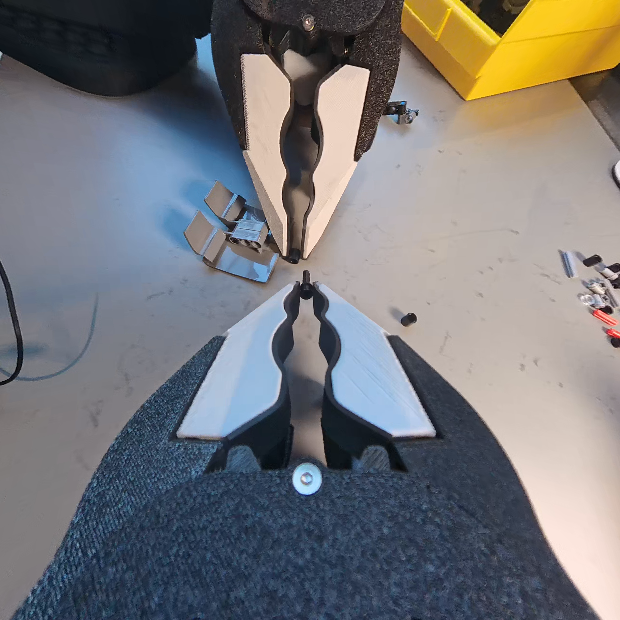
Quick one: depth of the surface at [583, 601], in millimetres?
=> Around 41 millimetres.
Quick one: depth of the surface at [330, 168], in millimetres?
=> Around 149 millimetres.
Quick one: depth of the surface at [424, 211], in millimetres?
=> Around 212 millimetres.
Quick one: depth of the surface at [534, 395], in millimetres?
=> Around 168 millimetres.
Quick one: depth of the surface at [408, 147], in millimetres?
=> Around 238 millimetres.
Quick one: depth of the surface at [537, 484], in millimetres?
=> Around 149 millimetres.
